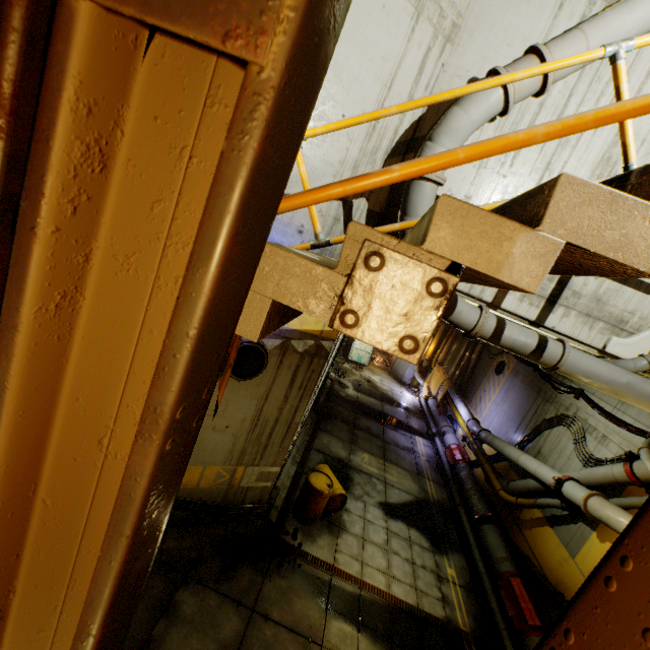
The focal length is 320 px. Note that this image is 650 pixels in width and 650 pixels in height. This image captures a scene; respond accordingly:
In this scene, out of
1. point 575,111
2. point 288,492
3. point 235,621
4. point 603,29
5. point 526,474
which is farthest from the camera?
point 526,474

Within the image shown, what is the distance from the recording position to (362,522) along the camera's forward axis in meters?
9.77

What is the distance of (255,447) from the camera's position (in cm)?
702

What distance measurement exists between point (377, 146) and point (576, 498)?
30.7ft

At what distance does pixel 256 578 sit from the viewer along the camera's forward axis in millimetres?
7055

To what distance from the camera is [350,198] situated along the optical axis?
19.0 ft

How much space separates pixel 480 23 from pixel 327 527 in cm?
1155

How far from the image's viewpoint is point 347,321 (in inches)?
59.2

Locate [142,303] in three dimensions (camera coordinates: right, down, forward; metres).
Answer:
(-0.53, -0.06, 0.94)

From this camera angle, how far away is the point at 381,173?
1485 mm

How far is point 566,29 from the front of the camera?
17.1 feet

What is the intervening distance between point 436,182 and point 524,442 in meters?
11.8

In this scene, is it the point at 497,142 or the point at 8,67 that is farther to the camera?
the point at 497,142

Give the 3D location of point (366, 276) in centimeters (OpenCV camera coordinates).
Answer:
(18, -22, 146)

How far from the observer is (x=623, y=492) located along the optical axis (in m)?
8.24

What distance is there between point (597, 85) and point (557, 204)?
6284 mm

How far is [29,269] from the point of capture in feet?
2.57

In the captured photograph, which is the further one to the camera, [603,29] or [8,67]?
[603,29]

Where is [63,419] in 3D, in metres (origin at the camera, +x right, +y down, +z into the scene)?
(-0.85, 0.31, 1.06)

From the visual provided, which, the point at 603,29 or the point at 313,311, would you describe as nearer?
the point at 313,311

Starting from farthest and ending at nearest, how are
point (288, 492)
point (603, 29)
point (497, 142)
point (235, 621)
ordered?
point (288, 492) > point (235, 621) > point (603, 29) > point (497, 142)

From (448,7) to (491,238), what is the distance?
20.5 ft

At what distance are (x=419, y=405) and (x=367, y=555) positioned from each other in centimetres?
1331
